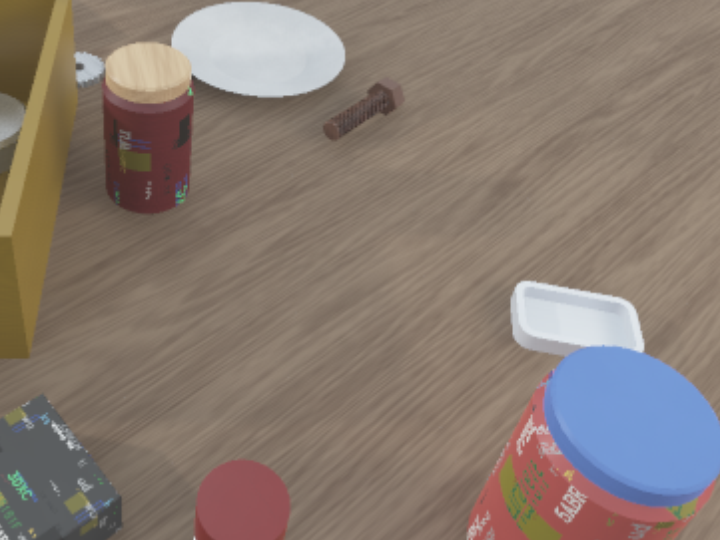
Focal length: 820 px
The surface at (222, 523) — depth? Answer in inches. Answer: 10.4in.
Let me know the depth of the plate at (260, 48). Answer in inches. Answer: 33.7in.
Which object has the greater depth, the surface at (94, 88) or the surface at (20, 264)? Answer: The surface at (94, 88).
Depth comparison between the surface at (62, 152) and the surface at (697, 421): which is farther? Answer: The surface at (62, 152).
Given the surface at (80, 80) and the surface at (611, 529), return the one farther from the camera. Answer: The surface at (80, 80).
